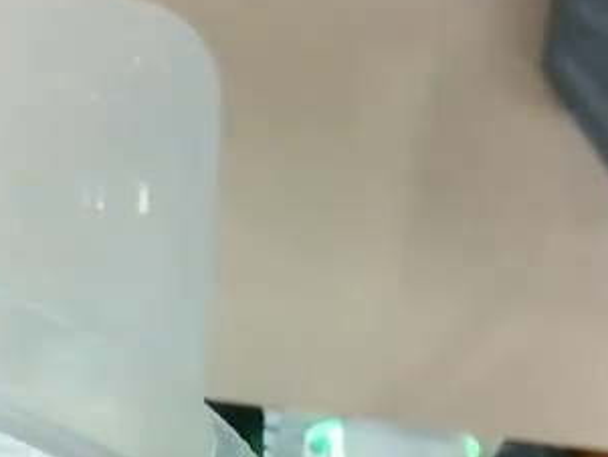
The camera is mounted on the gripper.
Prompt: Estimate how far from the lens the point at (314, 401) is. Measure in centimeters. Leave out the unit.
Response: 49.9

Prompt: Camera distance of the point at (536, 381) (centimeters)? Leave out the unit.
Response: 50.5

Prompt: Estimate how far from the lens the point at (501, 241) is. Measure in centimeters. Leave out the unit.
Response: 43.8

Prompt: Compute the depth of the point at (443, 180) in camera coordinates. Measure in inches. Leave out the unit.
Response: 16.3

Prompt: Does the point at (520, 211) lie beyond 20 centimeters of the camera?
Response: Yes

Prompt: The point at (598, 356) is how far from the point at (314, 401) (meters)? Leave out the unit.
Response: 0.210

